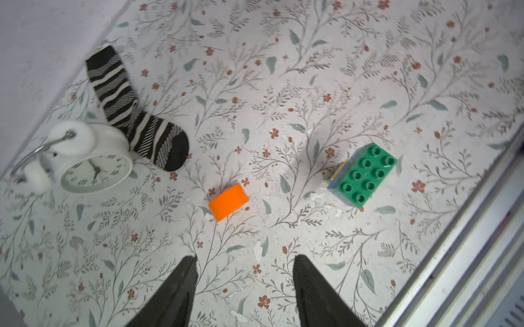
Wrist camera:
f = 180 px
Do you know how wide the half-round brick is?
Around 1.3 inches across.

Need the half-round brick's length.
It's 2.4 inches long.

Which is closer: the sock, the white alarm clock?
The white alarm clock, it seems.

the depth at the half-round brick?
Roughly 11.3 inches from the viewpoint.

